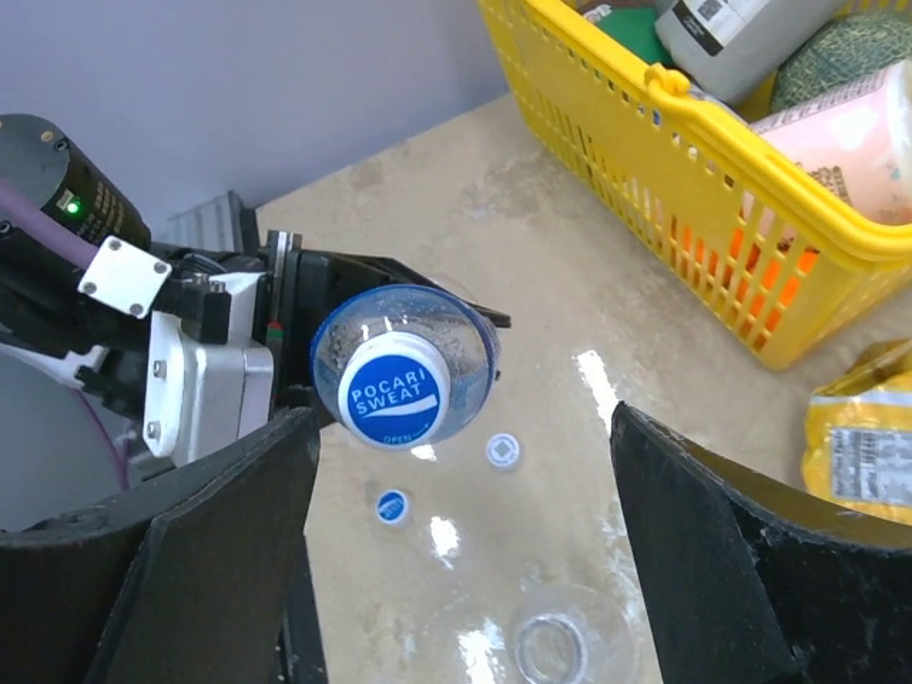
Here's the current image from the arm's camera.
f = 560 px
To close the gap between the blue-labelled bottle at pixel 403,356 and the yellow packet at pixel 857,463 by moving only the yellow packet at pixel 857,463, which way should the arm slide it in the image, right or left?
Left.
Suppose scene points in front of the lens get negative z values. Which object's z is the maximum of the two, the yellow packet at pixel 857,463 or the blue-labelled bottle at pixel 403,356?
The blue-labelled bottle.
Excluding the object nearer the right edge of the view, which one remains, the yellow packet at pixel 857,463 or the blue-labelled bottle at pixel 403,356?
The blue-labelled bottle.
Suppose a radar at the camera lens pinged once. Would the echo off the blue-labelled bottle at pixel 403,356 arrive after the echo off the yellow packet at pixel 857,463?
No.
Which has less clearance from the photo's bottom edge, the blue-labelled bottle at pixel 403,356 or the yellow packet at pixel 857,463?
The yellow packet.
